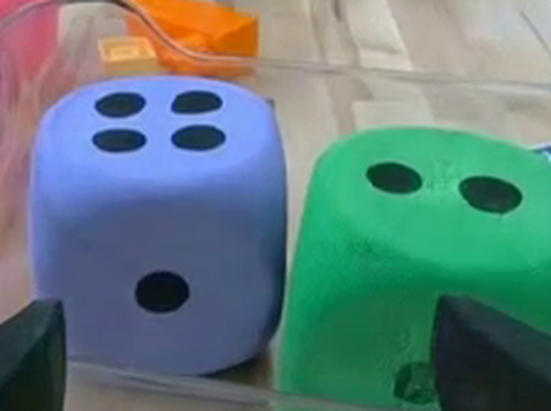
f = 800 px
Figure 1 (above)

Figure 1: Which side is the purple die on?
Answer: left
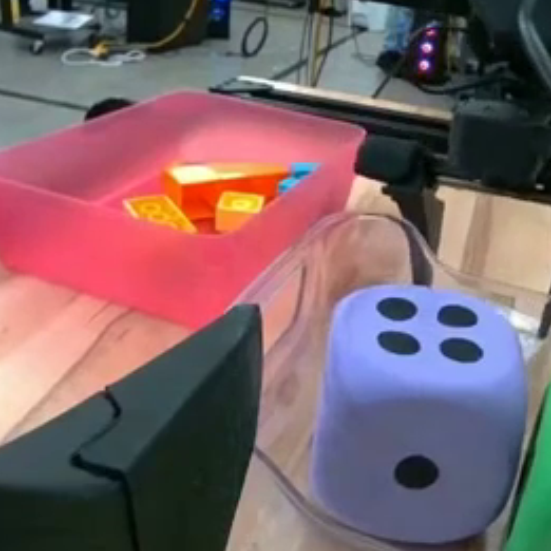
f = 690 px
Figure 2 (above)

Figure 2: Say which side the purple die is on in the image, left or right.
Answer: right
